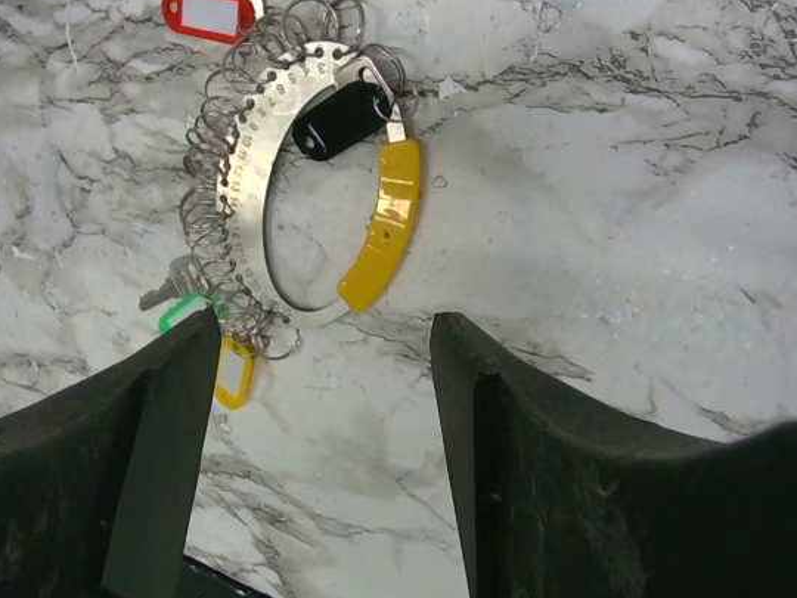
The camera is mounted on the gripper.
Check whether the end effector's approach axis comes within 10 millimeters of the black tag. (Y/N)

N

Left or right of the claw is the yellow grip?

right

For the red-tagged key, what's the left/right correction for the gripper? No need to be exact.

Probably 53 millimeters to the left.

How far forward, along the gripper's axis, is the yellow grip from the tips of the jaws? No need to be exact.

85 millimeters ahead.

